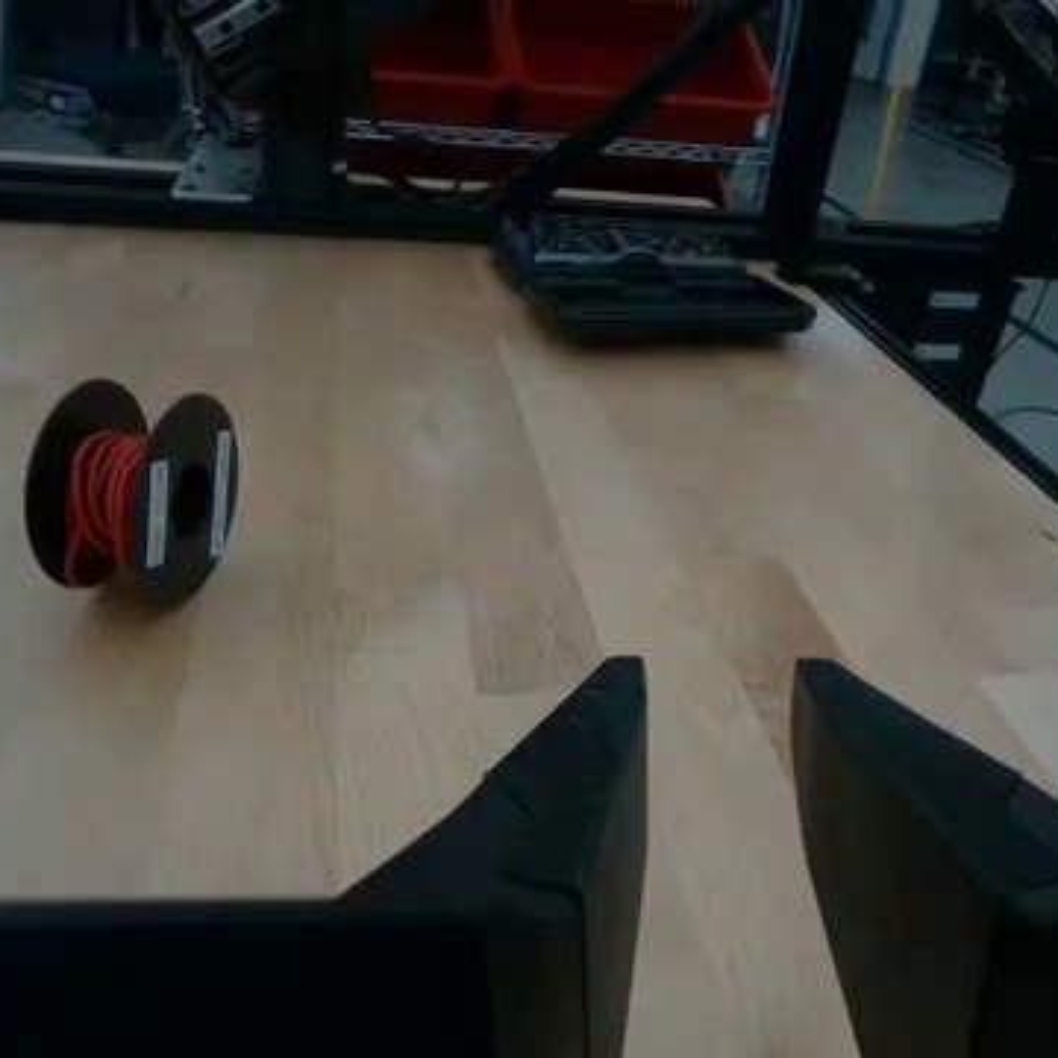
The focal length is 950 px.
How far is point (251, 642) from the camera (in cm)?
30.4
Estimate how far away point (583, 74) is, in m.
2.152
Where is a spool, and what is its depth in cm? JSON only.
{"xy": [180, 512], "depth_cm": 29.7}
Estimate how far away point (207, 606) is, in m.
0.315
